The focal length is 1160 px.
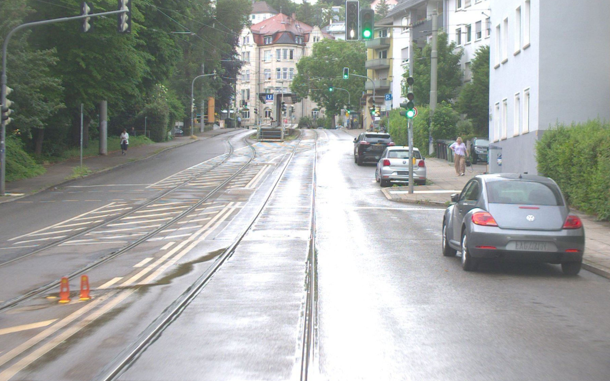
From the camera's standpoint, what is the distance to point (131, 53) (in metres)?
55.3

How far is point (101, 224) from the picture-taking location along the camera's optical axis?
26.2 meters

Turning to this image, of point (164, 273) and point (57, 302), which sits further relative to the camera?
point (164, 273)

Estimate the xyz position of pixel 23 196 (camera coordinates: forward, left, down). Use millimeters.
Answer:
(37181, 8991, 196)

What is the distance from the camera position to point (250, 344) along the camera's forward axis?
33.2 feet

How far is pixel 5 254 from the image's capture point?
1950 cm

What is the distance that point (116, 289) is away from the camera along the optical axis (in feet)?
48.0

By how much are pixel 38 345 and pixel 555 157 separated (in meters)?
25.0

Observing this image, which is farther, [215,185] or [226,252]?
[215,185]

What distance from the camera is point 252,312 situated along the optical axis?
40.1 ft

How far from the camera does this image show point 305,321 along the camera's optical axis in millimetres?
11658

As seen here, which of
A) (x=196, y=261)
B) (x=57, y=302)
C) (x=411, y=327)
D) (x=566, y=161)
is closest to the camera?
(x=411, y=327)

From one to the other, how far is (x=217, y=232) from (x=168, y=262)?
613 cm

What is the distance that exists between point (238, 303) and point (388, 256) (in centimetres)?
683

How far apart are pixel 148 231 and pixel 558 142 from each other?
1377cm

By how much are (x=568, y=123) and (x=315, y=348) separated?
2781cm

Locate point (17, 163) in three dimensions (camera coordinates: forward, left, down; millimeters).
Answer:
(45908, 11363, -1072)

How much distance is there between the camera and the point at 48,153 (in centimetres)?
5715

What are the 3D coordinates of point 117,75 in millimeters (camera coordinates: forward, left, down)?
(56041, 9042, -5534)

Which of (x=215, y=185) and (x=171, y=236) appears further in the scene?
(x=215, y=185)

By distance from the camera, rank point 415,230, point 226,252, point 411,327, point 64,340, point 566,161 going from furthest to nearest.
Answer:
point 566,161, point 415,230, point 226,252, point 411,327, point 64,340

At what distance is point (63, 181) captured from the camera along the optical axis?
42959mm

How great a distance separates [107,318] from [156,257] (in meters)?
7.15
